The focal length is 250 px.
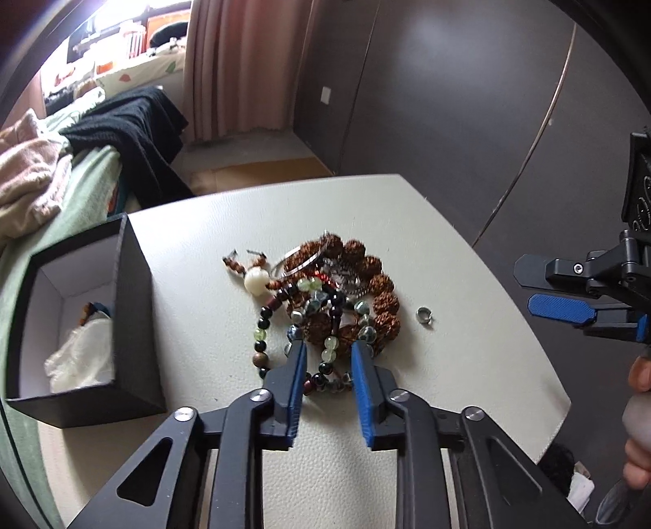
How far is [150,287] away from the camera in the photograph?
0.504ft

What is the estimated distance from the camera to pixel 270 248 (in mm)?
201

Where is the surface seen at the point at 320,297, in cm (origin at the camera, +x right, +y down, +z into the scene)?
(-0.4, 0.8, 14.6)

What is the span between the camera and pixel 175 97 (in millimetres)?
902

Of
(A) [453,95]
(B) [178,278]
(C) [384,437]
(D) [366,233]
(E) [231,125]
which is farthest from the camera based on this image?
(E) [231,125]

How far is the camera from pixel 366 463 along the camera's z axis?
0.375 ft

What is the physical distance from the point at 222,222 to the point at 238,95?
4.584 feet

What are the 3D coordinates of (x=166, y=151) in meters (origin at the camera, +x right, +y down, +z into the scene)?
(-0.646, -0.529, 0.750)

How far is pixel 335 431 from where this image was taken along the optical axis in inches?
4.92

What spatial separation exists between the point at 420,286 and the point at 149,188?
26.47 inches

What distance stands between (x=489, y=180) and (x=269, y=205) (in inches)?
21.40

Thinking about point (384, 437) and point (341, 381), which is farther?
point (341, 381)

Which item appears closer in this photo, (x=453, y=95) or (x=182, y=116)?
(x=453, y=95)

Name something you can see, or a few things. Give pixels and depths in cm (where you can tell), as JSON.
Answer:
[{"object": "white table", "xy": [468, 366], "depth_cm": 16.1}, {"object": "black jewelry box", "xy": [134, 326], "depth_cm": 10.7}, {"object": "small silver ring", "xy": [424, 315]}, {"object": "green sheet", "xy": [81, 187]}]

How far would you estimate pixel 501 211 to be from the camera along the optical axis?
479 millimetres

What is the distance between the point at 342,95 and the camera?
89.0 centimetres

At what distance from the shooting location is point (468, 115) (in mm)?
458

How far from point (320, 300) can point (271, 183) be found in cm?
104.0
